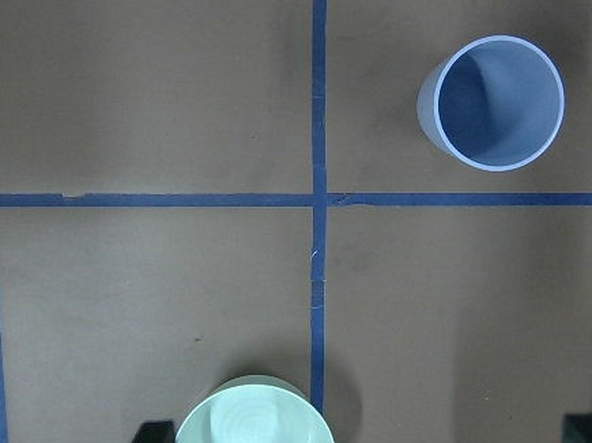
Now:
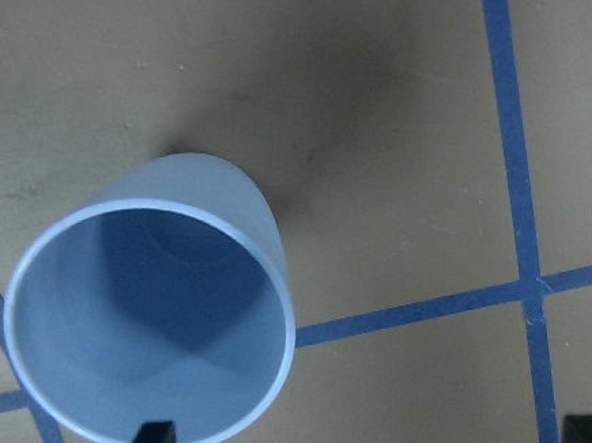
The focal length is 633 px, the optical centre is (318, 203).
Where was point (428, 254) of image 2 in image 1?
[570, 164]
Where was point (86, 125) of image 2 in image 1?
[407, 42]
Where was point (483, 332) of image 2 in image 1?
[590, 221]
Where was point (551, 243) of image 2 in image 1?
out of view
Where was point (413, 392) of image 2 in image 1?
[541, 252]
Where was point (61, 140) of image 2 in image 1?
[391, 47]
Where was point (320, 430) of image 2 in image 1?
[480, 265]
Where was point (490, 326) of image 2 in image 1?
out of view
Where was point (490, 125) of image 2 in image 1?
out of view
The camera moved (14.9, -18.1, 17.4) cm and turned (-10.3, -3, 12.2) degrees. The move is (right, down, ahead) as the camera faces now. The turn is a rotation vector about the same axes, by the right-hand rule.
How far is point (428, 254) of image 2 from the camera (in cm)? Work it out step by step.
In image 1: (570, 164)
Lens distortion: small
With the camera's turn undone = (570, 164) rotated by (10.3, 3, -12.2) degrees = (592, -14)
Parallax in y = -14 − 254 = -268 px
Pixels from centre = -14 − 203 = -217 px
Depth = (focal length × move down − pixels from centre × move ahead) ÷ parallax = (633 × (-18.1) − (-217) × 17.4) ÷ (-268) = (-11457.3 − (-3775.8)) ÷ (-268) = -7681.5 ÷ (-268) = 28.7 cm
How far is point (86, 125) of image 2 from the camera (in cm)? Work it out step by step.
In image 1: (407, 42)
Lens distortion: small
With the camera's turn undone = (407, 42) rotated by (10.3, 3, -12.2) degrees = (397, -108)
Parallax in x = 397 − 86 = 311 px
Pixels from centre = 397 − 318 = 79 px
Depth = (focal length × move right − pixels from centre × move ahead) ÷ parallax = (633 × 14.9 − 79 × 17.4) ÷ 311 = (9431.7 − 1374.6) ÷ 311 = 8057.1 ÷ 311 = 25.9 cm
